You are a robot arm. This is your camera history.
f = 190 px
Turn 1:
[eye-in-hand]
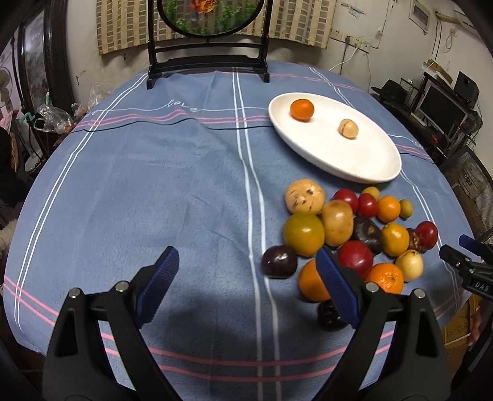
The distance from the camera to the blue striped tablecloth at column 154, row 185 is 20.7 cm.
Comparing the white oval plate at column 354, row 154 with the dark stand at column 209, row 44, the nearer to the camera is the white oval plate.
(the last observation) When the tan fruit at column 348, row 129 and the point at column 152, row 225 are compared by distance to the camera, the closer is the point at column 152, row 225.
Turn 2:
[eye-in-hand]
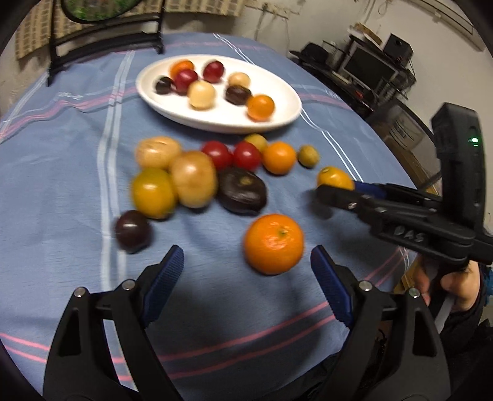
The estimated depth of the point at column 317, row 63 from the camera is 98.8 cm.
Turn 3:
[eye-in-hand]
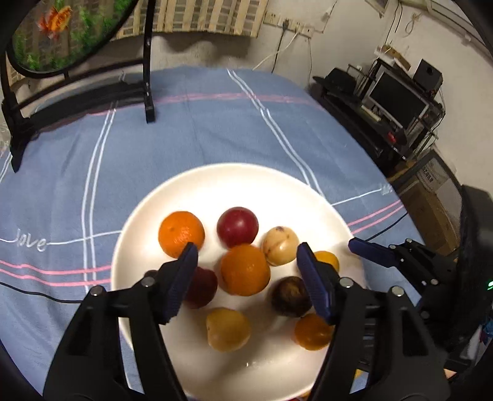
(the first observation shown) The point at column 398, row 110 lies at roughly 81.9 cm from the camera.
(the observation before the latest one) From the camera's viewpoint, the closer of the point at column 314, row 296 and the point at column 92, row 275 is the point at column 92, row 275.
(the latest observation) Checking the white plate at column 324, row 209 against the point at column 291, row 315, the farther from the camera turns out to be the white plate at column 324, row 209.
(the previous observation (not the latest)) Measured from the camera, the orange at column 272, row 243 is 12.1 cm away.
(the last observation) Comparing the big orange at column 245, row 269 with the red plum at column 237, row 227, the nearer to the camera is the big orange.
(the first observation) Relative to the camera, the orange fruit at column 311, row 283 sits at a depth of 13.0 cm.
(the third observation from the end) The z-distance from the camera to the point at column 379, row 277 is 12.7 cm.
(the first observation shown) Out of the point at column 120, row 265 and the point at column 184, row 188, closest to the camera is the point at column 120, row 265.
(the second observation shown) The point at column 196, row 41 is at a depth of 43.5 cm.
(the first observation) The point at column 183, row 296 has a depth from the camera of 13.5 cm.
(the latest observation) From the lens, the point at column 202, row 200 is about 20.7 cm away.
